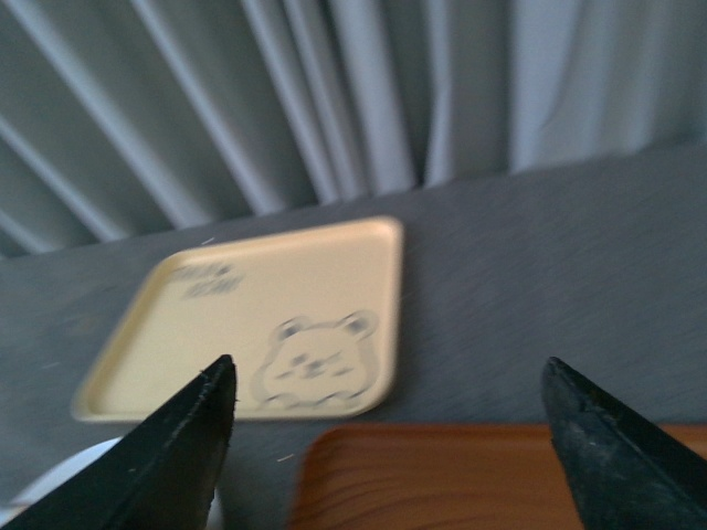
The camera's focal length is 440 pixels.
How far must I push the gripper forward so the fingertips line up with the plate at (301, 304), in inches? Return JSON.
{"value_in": 11.2}
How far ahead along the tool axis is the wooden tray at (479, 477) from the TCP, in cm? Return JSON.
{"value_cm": 9.5}
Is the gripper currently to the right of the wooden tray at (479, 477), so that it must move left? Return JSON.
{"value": false}
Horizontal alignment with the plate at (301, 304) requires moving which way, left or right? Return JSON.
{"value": "left"}
